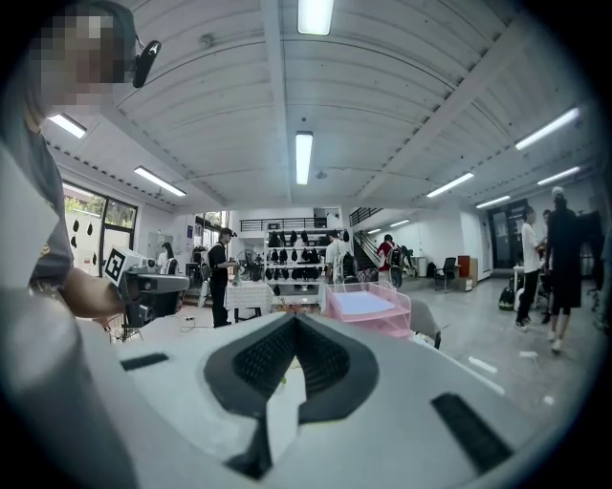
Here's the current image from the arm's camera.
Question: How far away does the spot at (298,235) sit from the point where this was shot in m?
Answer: 3.35 m

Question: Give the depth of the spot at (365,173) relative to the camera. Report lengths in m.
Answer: 2.67 m

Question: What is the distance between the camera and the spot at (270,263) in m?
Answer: 3.27 m

